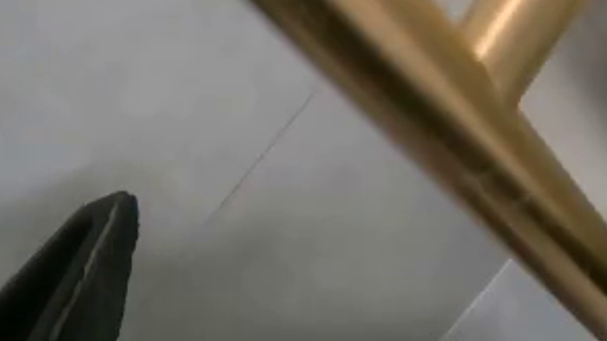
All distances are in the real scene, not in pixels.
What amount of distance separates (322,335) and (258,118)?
27.1cm

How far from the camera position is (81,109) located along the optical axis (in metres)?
0.533

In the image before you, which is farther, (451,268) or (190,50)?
(451,268)

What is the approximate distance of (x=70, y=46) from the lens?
1.684 feet

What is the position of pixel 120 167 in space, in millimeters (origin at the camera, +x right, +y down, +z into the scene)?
(-153, -2, 561)

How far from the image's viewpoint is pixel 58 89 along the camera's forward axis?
1.711ft

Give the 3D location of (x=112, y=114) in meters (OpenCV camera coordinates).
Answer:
(-0.153, -0.044, 0.544)

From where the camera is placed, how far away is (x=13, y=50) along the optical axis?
0.499m

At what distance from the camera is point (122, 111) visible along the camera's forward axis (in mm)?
547

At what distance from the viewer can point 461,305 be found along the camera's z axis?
2.632 ft

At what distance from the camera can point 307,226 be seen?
0.667 m

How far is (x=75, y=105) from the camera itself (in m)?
0.530

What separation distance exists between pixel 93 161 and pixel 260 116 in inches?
5.76

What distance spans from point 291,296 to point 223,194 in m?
0.147

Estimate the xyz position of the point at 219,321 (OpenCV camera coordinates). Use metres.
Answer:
(-0.086, 0.152, 0.661)

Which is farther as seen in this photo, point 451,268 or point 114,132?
point 451,268

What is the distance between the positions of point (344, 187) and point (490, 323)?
274 mm

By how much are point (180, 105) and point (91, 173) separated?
0.091 m

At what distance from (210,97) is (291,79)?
7.5cm

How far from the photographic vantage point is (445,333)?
811mm
